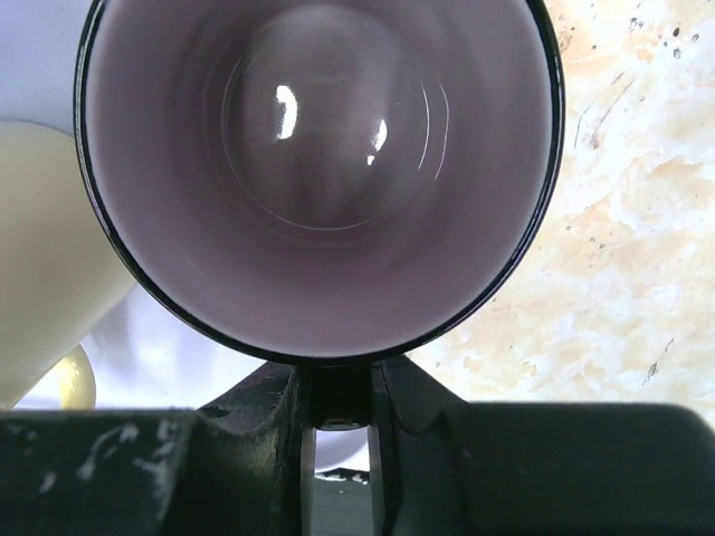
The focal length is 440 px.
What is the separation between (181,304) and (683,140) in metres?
0.193

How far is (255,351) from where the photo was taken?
8.9 centimetres

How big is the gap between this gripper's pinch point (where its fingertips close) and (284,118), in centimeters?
7.7

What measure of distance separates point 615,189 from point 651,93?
0.037 meters

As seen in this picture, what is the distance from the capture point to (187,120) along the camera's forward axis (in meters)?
0.111

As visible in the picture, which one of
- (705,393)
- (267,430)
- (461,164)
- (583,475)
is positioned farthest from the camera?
(705,393)

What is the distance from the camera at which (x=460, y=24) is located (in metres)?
0.098

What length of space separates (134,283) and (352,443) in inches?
4.70

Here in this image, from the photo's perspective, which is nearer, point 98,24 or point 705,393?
point 98,24

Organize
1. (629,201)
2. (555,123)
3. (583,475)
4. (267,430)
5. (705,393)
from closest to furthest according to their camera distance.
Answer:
1. (583,475)
2. (267,430)
3. (555,123)
4. (629,201)
5. (705,393)

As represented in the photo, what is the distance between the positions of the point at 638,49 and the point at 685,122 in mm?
35

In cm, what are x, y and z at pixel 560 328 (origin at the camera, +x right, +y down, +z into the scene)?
(9.3, 2.6, 19.9)

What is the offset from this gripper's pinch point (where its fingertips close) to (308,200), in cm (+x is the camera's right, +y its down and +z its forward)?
(-1.4, -4.7, 1.5)

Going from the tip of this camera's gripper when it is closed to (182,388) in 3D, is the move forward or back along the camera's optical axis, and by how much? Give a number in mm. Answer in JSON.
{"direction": "forward", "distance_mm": 48}

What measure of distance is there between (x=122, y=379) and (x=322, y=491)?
114mm

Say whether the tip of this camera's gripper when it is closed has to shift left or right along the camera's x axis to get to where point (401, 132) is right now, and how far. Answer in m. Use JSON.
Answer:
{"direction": "right", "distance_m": 0.020}

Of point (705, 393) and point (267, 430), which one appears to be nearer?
point (267, 430)

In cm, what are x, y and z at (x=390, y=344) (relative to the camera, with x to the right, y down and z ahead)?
(0.7, 1.5, 9.0)

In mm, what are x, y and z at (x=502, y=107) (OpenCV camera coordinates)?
(32, -36, 95)

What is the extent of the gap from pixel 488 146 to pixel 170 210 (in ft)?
0.244

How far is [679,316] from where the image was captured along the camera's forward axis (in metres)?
0.200

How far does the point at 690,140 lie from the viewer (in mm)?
171

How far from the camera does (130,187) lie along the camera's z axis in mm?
88

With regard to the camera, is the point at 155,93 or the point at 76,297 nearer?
the point at 155,93

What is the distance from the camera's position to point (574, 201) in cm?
17.8

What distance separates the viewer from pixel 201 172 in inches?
4.67

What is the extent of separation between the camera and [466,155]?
0.358ft
